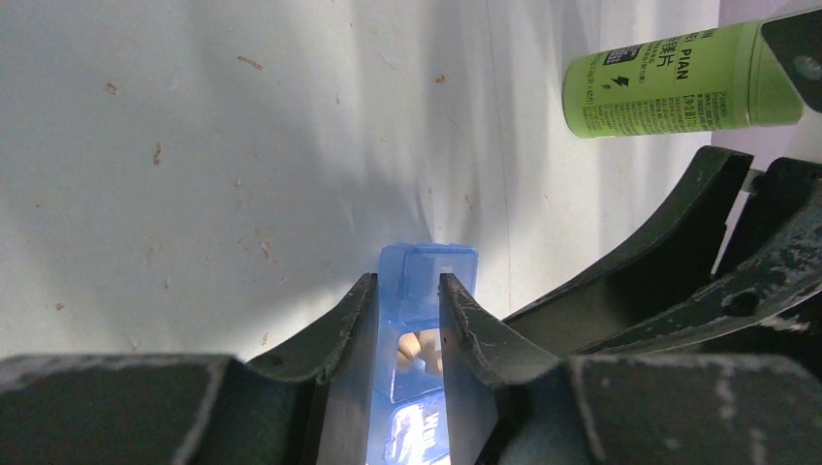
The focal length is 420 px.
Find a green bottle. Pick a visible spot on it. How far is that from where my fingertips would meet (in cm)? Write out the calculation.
Where the fingertips would meet: at (409, 286), depth ≈ 14.9 cm
Green bottle: at (700, 81), depth ≈ 19.5 cm
Forward = object depth - fingertip depth = 19.5 - 14.9 = 4.6 cm
Right of the fingertips ≈ 13.7 cm
Down from the fingertips ≈ -9.0 cm
Total distance = √(forward² + right² + down²) = √(4.6² + 13.7² + (-9.0)²) = 17.0 cm
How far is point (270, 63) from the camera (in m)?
0.124
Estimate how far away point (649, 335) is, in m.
0.127
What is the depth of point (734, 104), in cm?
19.0
